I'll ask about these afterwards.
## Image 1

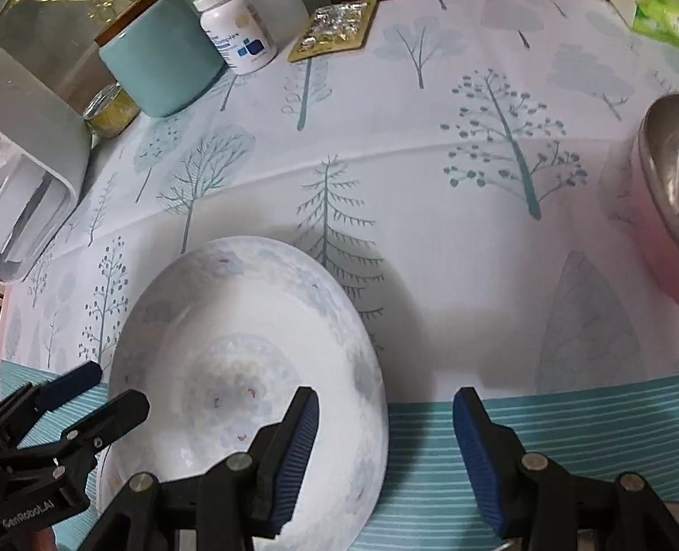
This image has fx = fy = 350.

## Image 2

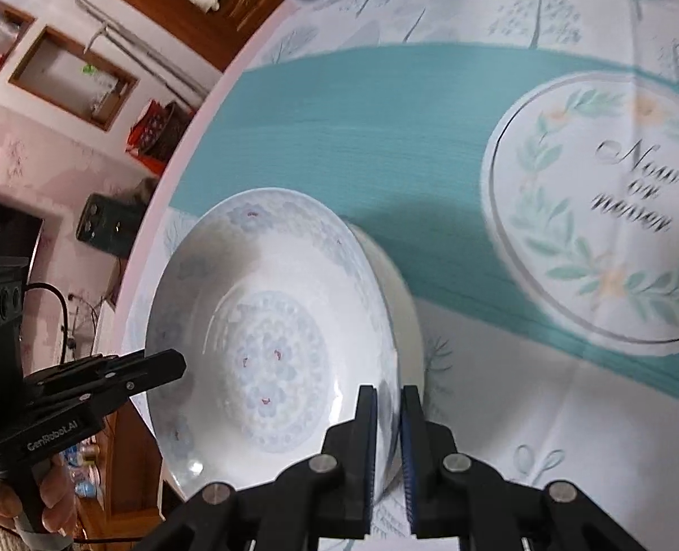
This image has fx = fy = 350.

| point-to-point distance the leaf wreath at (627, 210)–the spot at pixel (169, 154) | 1.465 m |
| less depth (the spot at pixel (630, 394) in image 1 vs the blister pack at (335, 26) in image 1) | the spot at pixel (630, 394) in image 1 |
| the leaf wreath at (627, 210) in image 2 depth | 0.146 m |
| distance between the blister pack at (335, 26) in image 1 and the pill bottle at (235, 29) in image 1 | 0.096 m |
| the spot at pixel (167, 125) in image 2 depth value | 1.139 m |
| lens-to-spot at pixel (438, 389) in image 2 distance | 0.183 m |
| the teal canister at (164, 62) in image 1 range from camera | 0.263 m |
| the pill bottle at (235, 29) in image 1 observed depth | 0.249 m |
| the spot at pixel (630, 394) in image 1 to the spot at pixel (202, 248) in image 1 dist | 0.235 m |
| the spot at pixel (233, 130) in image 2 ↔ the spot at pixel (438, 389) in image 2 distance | 0.376 m |
